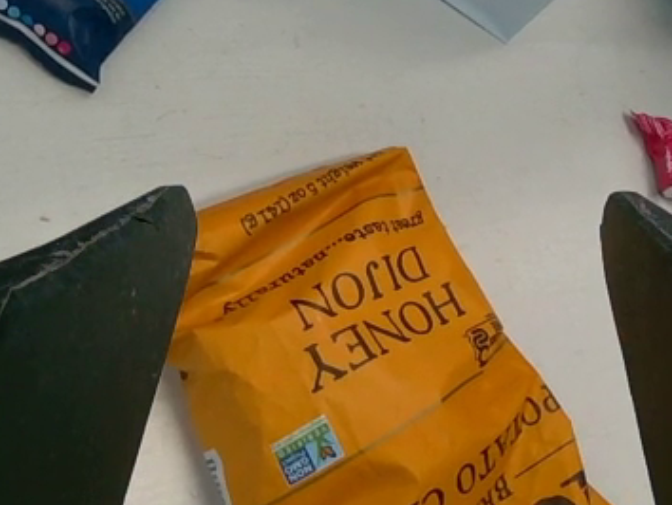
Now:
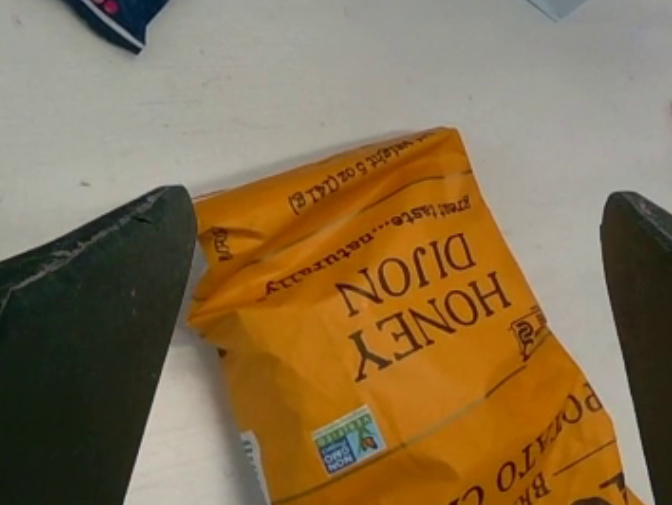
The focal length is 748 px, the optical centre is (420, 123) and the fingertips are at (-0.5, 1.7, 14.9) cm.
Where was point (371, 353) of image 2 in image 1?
[326, 364]
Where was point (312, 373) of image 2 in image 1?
[269, 386]
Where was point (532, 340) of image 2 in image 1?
[488, 346]
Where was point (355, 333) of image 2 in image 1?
[311, 346]
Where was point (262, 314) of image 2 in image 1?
[219, 332]
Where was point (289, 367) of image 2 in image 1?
[247, 382]
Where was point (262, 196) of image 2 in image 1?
[216, 220]
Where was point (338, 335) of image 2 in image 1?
[294, 348]
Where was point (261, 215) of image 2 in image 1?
[214, 237]
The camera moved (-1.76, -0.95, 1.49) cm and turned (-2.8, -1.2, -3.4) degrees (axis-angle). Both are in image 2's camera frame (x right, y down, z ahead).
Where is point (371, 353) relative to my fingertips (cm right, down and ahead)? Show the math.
In image 1: (326, 364)
Lens distortion: small
With the camera's turn undone = (326, 364) rotated by (2.8, 1.2, 3.4) degrees = (330, 318)
Disparity in x = 330 - 371 = -41 px
Pixels from centre = 330 - 420 = -90 px
Depth = (focal length * move right - pixels from centre * move ahead) / disparity = (748 * (-1.76) - (-90) * 1.49) / (-41) = (-1316.48 - (-134.1)) / (-41) = -1182.38 / (-41) = 28.8 cm
Right of the camera = (x - centre x) * depth / focal length = (371 - 420) * 28.8 / 748 = -1.9 cm
Down from the camera = (y - centre y) * depth / focal length = (353 - 123) * 28.8 / 748 = 8.9 cm
From the fingertips = (right, down, depth) - fingertips = (-1.9, 8.9, 28.8) - (-0.5, 1.7, 14.9) = (-1.4, 7.2, 13.9) cm
Is that point where the fingertips would close? no
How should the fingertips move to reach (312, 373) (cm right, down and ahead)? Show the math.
In image 1: (269, 386)
Lens distortion: small
With the camera's turn undone = (269, 386) rotated by (2.8, 1.2, 3.4) degrees = (273, 336)
Disparity in x = 273 - 312 = -39 px
Pixels from centre = 273 - 420 = -147 px
Depth = (focal length * move right - pixels from centre * move ahead) / disparity = (748 * (-1.76) - (-147) * 1.49) / (-39) = (-1316.48 - (-219.03)) / (-39) = -1097.45 / (-39) = 28.1 cm
Right of the camera = (x - centre x) * depth / focal length = (312 - 420) * 28.1 / 748 = -4.1 cm
Down from the camera = (y - centre y) * depth / focal length = (373 - 123) * 28.1 / 748 = 9.4 cm
From the fingertips = (right, down, depth) - fingertips = (-4.1, 9.4, 28.1) - (-0.5, 1.7, 14.9) = (-3.6, 7.7, 13.2) cm
Is that point where the fingertips would close? no
